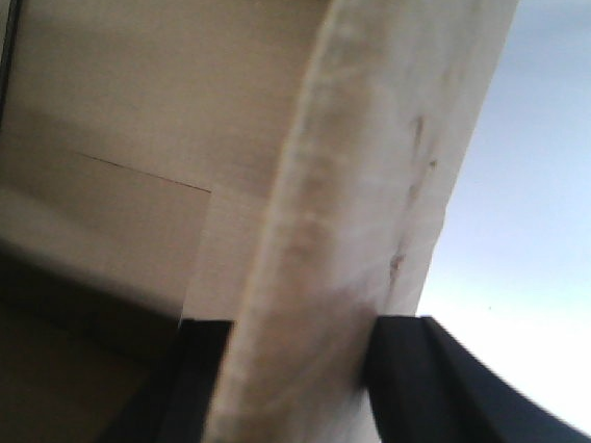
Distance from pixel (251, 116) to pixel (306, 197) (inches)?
~10.7 in.
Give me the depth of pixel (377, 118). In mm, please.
~72 mm.
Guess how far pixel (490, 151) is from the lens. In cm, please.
~52.5 cm.
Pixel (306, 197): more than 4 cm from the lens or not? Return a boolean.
True
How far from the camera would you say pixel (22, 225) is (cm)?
~39.6 cm.
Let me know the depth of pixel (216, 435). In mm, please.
~63 mm.
